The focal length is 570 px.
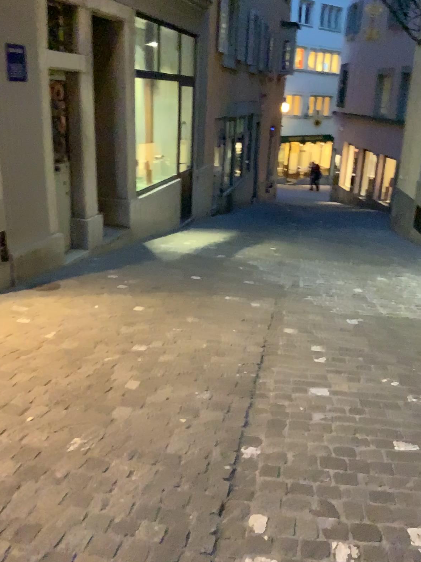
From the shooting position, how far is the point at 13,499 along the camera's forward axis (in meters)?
2.05

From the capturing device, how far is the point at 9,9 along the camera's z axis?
434cm

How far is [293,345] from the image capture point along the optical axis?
3919 mm

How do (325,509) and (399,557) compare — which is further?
(325,509)

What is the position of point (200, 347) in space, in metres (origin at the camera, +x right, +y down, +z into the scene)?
(-0.07, 0.44, 3.73)

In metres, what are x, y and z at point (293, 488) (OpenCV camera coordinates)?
(0.33, 0.83, 2.24)

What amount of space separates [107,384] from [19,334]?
37.8 inches

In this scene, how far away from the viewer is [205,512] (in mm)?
2072

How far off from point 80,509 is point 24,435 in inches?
23.8

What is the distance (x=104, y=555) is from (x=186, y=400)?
1.18m

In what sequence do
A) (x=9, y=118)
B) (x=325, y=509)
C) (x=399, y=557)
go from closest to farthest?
(x=399, y=557) → (x=325, y=509) → (x=9, y=118)

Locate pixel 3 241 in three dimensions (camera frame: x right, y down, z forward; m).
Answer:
(-1.69, -0.32, 4.66)

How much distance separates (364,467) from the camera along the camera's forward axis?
2.40 m

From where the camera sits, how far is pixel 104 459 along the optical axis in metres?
2.34

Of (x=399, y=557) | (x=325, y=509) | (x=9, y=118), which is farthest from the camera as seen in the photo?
(x=9, y=118)

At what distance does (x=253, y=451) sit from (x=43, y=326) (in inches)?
76.9

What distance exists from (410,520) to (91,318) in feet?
8.83

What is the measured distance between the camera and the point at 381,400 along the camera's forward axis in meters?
3.06

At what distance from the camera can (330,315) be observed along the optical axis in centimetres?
466

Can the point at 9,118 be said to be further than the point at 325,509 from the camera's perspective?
Yes

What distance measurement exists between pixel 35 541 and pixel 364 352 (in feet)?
8.44

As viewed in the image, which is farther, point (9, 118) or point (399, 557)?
point (9, 118)

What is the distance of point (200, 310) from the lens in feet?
14.9
